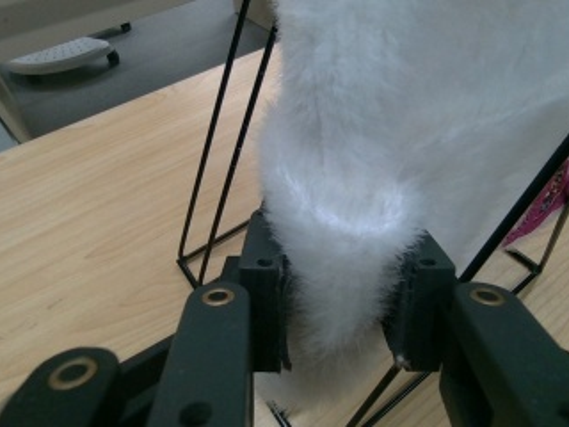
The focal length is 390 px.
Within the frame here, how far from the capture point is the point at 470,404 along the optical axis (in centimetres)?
6.3

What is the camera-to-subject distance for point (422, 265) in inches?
2.96

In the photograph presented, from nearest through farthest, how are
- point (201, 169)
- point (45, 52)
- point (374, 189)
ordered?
1. point (374, 189)
2. point (201, 169)
3. point (45, 52)

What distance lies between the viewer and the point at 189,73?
62.89 inches

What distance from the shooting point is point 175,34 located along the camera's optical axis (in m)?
1.848

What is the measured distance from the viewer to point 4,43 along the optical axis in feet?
3.537

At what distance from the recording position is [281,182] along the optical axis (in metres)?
0.082

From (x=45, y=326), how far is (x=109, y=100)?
1.456 metres

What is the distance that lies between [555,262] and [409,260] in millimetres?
239

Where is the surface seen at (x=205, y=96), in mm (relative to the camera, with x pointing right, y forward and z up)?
(-86, 419, 126)

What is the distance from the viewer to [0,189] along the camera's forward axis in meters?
0.342

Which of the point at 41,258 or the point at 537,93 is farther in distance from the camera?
the point at 41,258

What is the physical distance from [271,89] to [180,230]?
20.2 cm

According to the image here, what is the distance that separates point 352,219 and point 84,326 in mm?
235

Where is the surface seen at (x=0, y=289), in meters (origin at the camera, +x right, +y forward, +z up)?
(-0.201, 0.273, -0.054)

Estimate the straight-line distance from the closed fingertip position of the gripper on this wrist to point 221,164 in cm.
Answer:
24.7

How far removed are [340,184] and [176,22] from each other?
215.6 centimetres

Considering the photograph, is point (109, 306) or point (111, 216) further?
point (111, 216)

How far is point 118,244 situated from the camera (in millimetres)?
294

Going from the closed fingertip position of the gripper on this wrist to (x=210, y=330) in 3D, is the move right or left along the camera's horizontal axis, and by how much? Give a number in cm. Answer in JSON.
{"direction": "left", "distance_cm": 2.3}

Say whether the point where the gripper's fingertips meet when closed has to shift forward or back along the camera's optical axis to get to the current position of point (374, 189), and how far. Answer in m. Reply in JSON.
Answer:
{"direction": "back", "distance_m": 0.030}

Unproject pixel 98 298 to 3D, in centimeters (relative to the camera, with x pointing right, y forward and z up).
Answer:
(-12.7, 26.4, -5.8)

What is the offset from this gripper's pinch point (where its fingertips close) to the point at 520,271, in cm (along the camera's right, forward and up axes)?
(14.7, 14.2, -3.1)

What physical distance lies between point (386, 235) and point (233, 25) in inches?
80.07

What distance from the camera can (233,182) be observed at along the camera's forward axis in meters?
0.330

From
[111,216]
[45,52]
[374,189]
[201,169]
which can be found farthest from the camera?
[45,52]

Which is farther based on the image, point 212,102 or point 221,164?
point 212,102
